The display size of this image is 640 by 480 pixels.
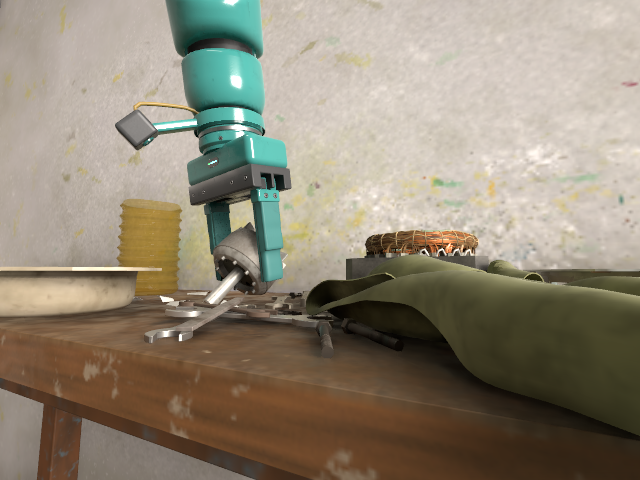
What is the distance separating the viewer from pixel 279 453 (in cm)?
9.6

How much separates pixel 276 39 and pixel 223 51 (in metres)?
0.407

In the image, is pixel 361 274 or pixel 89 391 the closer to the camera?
pixel 89 391

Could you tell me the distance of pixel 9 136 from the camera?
109.4 cm

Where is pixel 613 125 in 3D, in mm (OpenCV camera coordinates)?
(356, -139, 365)

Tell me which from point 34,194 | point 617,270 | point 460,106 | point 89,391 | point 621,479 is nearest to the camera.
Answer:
point 621,479

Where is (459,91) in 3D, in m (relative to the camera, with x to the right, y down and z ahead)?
(0.206, -0.220, 0.445)

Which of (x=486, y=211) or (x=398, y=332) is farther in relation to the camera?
(x=486, y=211)

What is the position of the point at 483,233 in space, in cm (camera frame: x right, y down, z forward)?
(22.5, -0.9, 41.4)

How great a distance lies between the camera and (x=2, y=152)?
3.632ft

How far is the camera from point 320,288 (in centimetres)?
21.2

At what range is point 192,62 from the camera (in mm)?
272

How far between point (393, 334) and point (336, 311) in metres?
0.047

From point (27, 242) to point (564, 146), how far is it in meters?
1.381

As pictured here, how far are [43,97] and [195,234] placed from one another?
0.886 m

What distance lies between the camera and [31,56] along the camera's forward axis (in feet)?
3.542

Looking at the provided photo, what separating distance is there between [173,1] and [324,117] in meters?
0.314

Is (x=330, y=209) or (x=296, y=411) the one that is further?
(x=330, y=209)

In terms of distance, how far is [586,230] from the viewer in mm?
367

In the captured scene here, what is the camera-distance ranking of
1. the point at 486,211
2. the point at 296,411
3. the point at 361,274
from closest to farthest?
the point at 296,411 < the point at 361,274 < the point at 486,211

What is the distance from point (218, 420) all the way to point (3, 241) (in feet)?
4.608

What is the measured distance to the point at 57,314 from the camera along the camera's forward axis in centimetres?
23.7

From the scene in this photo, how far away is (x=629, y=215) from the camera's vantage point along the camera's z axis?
13.82 inches
